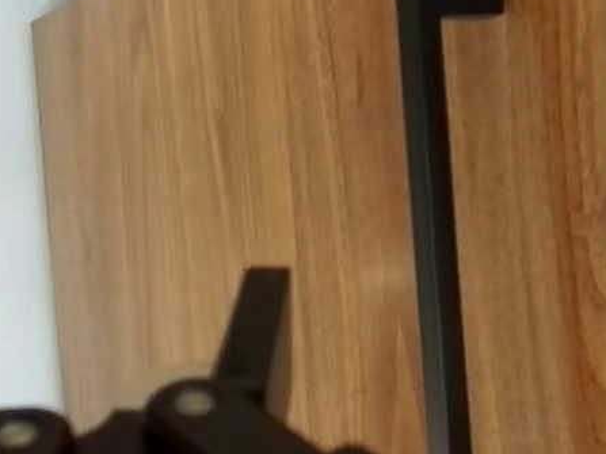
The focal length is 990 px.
> Estimate the camera's range to point (x=21, y=366).
(a) 78.0 cm (b) 12.4 cm (c) 42.2 cm (d) 22.8 cm
(a) 78.0 cm
> Point (x=492, y=296) to point (x=22, y=216), how far?
(a) 53.9 cm (b) 106.3 cm (c) 27.3 cm
(a) 53.9 cm
> What distance separates point (x=335, y=33) from the camera?
(a) 73.3 cm (b) 38.1 cm (c) 270.8 cm (d) 140.9 cm
(b) 38.1 cm
> Depth estimate for point (x=511, y=182), please.
(a) 14.0 cm (b) 64.5 cm (c) 30.1 cm
(c) 30.1 cm
> Note to self: check how much farther point (x=22, y=216) is from the camera than point (x=335, y=350).
(a) 67.5 cm (b) 37.3 cm (c) 20.6 cm
(b) 37.3 cm
> Length of the straight line joining point (x=21, y=366) and point (x=492, y=126)?
(a) 56.4 cm (b) 105.8 cm
(a) 56.4 cm
> Q: distance between point (x=511, y=182) and point (x=335, y=350)?
(a) 13.1 cm (b) 8.5 cm
(a) 13.1 cm
> Checking: how far is point (x=492, y=296) from my camera right now?
(a) 55.5 cm (b) 31.4 cm
(b) 31.4 cm
